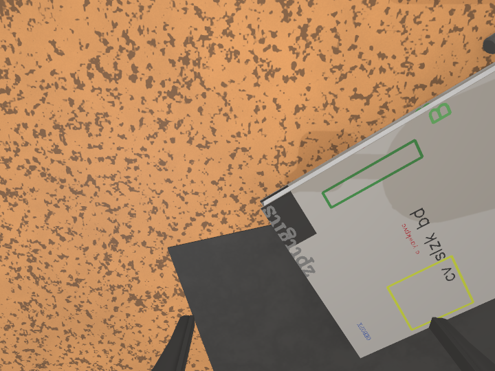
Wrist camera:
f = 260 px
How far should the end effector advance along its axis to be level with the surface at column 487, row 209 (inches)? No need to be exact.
3
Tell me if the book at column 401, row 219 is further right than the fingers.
Yep.
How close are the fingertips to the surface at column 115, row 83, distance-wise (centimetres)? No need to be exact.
16
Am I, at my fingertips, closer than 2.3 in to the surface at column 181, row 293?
Nope.
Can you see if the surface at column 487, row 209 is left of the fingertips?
Nope.
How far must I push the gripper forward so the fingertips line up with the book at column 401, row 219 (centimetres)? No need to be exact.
8
